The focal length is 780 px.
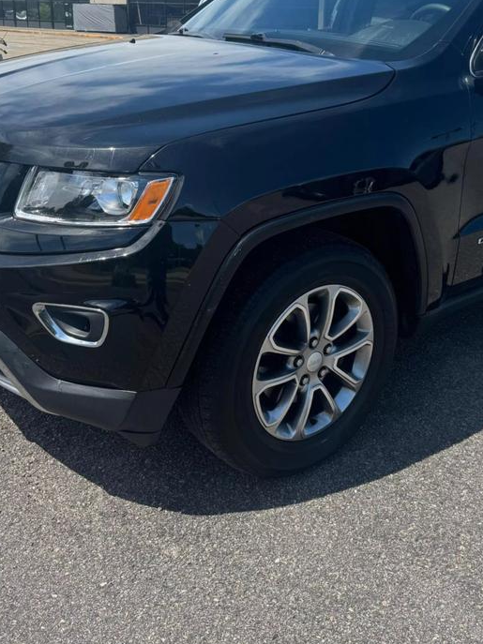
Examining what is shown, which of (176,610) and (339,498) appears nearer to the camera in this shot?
(176,610)

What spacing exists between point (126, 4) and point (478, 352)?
45.1 meters

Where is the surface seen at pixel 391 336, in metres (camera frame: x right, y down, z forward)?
(0.56, 0.05, 2.91)

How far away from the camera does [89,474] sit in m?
2.84

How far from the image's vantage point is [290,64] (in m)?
2.75

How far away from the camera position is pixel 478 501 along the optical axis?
2695 mm

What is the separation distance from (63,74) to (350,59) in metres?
1.05

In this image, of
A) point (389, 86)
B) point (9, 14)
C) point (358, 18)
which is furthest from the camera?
point (9, 14)

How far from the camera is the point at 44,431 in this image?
309 cm

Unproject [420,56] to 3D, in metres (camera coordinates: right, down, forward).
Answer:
(0.66, -0.97, 2.77)

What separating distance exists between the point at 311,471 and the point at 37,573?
0.98m

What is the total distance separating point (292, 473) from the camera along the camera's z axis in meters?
2.80

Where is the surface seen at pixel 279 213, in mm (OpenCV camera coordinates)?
(112, -325, 2309)

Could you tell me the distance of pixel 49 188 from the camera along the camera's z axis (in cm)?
223

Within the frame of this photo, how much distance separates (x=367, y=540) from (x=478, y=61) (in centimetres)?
177

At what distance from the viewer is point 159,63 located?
2.87m

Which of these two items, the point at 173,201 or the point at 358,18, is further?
the point at 358,18

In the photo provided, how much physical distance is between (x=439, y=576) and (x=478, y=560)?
154 millimetres

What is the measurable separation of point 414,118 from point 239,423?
3.90ft

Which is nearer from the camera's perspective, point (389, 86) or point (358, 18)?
point (389, 86)

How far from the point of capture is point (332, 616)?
224cm

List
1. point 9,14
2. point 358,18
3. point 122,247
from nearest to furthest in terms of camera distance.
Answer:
point 122,247, point 358,18, point 9,14

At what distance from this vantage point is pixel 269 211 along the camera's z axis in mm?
2283
